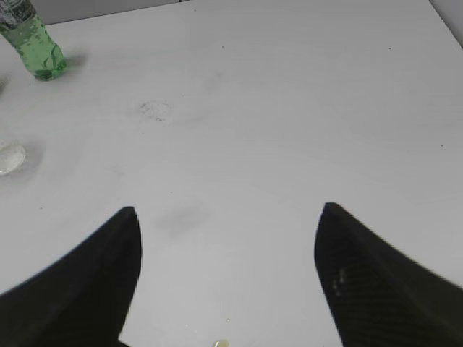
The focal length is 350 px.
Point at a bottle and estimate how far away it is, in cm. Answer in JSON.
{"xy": [23, 29], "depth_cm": 50.9}
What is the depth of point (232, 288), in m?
0.328
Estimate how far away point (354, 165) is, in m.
0.385
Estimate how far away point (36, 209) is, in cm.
41.9
